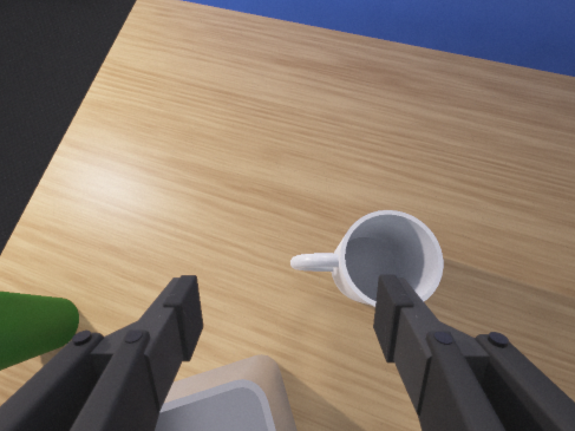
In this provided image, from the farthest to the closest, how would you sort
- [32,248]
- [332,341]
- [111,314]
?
1. [32,248]
2. [111,314]
3. [332,341]

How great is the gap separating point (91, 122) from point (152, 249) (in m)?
0.184

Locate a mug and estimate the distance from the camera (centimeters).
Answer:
[380,255], 28.9 centimeters

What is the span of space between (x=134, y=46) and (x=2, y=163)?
1428 mm

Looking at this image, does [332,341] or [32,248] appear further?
[32,248]

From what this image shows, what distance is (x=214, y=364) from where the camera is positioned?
0.280 metres

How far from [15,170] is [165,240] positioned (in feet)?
4.847

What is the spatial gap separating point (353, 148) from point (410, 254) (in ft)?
0.439

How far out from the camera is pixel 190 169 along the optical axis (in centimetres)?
33.1

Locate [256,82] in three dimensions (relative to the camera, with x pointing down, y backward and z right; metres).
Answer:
(-0.159, -0.352, -0.037)

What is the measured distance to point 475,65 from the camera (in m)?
0.335

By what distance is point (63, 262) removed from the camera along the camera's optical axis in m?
0.316

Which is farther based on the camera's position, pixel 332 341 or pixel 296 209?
pixel 296 209

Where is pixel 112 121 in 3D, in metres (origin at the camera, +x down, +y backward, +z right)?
(-0.115, -0.355, -0.213)

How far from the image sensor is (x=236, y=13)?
1.244 ft

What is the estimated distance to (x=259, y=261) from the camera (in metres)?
0.300

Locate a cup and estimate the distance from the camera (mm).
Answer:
(21,327), 232 mm

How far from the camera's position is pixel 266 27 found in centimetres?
37.0

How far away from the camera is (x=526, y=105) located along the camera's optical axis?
0.318 metres
